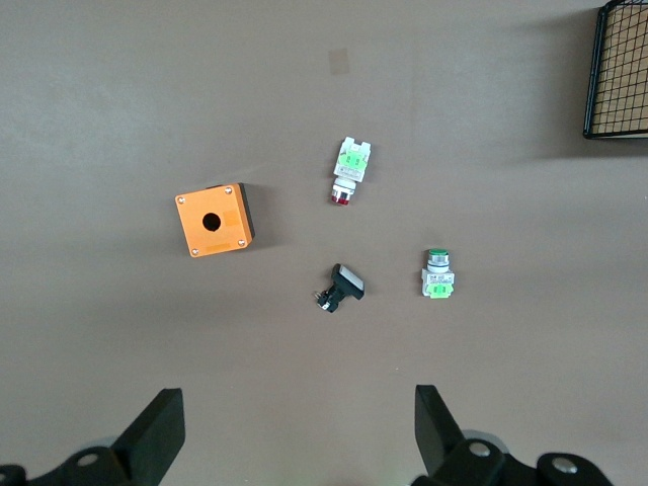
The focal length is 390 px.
Operator: So how far away from us is the point at (104, 303) in this picture?
Robot: Roughly 552 millimeters
Operator: Which is closest to the camera between the point at (159, 118) and the point at (516, 397)?
Robot: The point at (159, 118)
Operator: the depth at the red button at (349, 170)?
Robot: Roughly 490 millimeters
